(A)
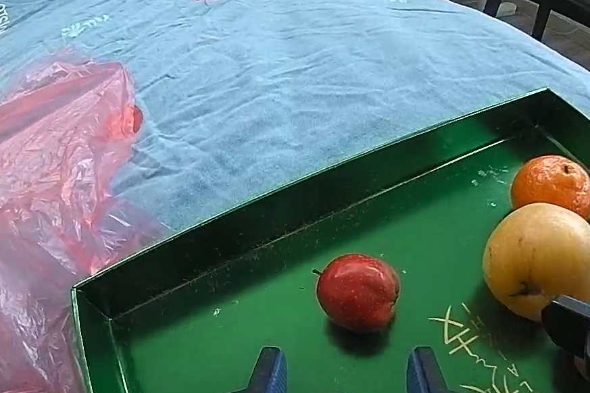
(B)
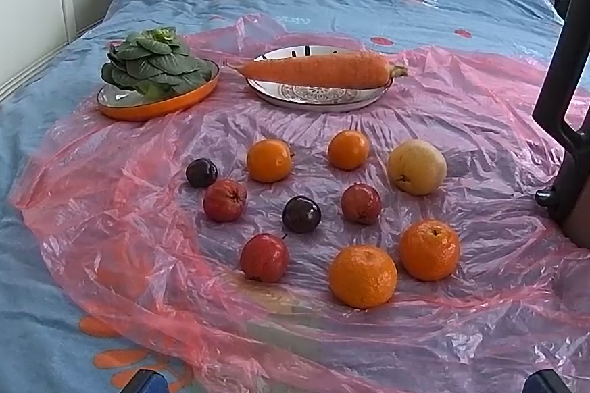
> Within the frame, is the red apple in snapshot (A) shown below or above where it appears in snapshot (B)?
Below
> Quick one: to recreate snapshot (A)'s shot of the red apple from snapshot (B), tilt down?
No
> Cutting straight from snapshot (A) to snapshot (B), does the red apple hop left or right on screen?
Left
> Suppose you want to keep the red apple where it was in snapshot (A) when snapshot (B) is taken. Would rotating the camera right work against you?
Yes
